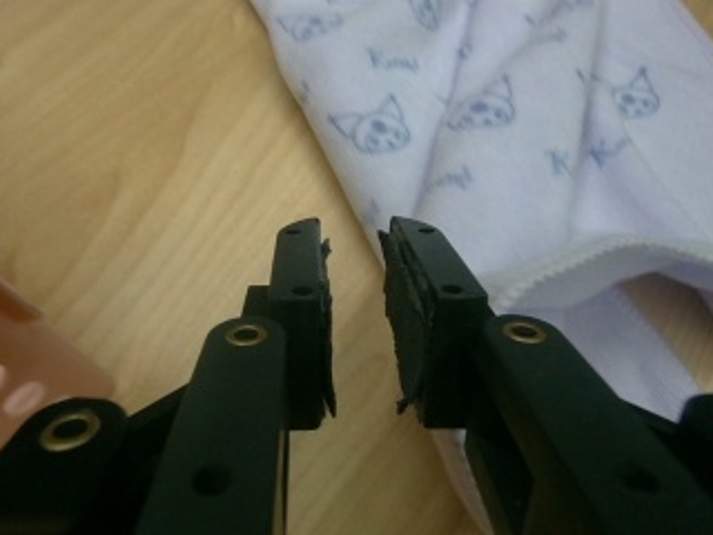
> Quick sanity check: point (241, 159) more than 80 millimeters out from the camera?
yes
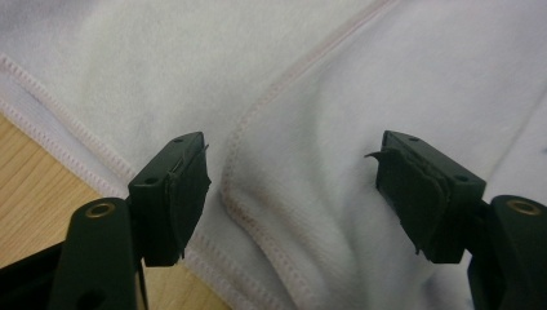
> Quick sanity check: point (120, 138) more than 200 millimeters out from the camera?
no
